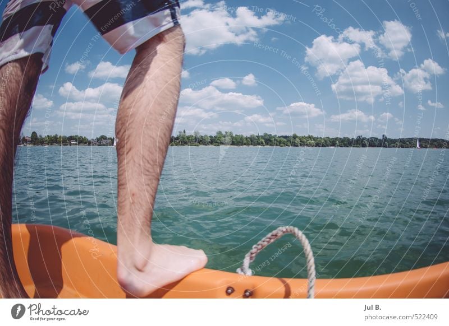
### What's the range from the camera to the white rope at pixel <274, 238>? Round it.
0.57 m.

